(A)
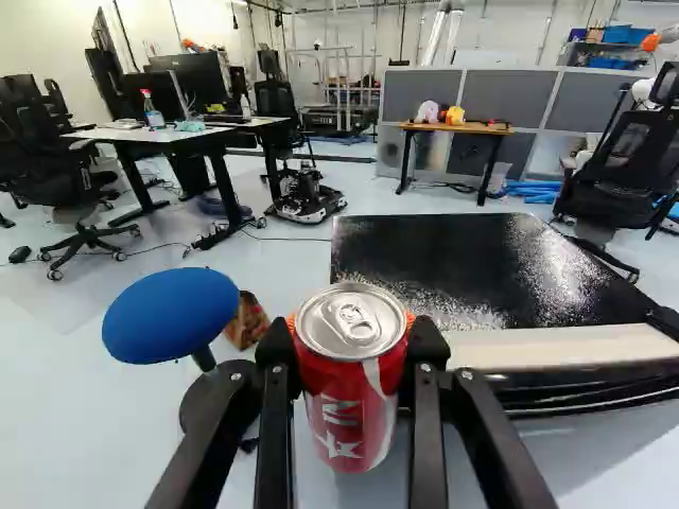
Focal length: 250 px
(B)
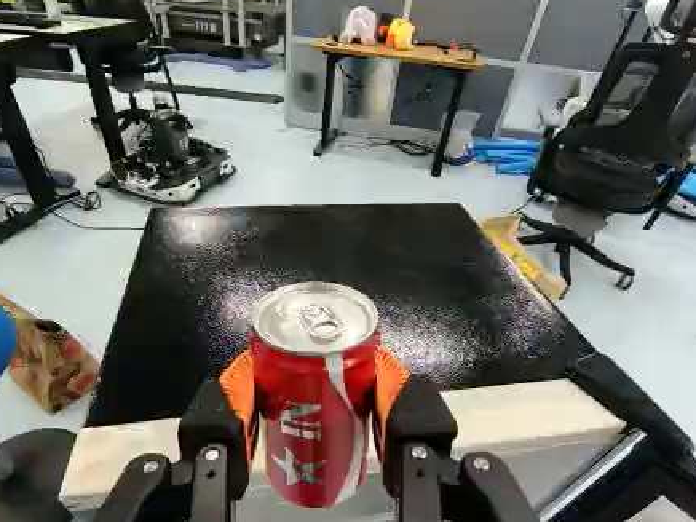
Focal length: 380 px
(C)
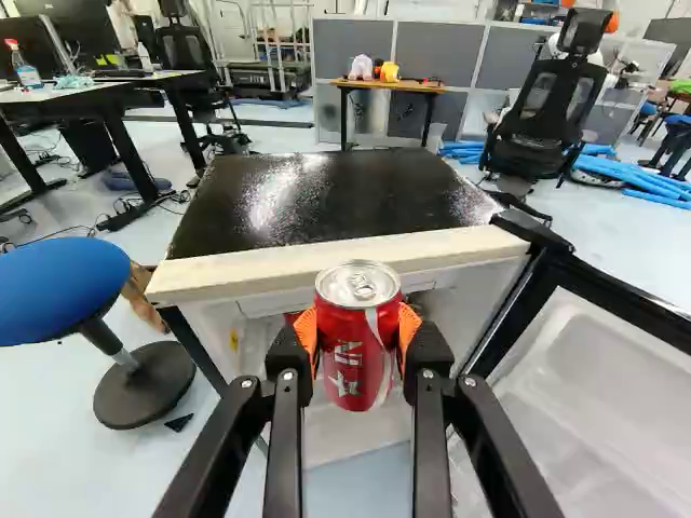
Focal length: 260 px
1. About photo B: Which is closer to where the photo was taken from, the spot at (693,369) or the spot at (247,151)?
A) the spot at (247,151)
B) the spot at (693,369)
B
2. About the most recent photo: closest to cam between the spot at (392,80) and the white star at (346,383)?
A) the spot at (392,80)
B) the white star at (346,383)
B
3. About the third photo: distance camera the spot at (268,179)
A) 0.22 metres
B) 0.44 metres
B
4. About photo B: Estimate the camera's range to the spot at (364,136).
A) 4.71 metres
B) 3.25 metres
B
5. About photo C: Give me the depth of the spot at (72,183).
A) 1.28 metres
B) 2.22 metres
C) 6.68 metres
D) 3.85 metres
B
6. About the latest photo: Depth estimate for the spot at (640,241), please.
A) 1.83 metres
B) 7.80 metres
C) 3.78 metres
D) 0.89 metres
A
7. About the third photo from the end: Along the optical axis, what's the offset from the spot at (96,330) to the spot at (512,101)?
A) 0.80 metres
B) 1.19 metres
B
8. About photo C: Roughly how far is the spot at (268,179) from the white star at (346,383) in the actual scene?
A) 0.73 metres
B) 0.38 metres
B
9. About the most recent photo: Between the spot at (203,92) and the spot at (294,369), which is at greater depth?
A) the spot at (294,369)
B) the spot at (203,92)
B
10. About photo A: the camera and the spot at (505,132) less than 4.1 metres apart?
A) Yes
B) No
A
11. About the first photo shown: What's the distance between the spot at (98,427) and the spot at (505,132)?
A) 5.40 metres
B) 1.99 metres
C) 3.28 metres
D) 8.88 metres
C
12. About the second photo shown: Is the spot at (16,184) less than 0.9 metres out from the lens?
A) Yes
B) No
B
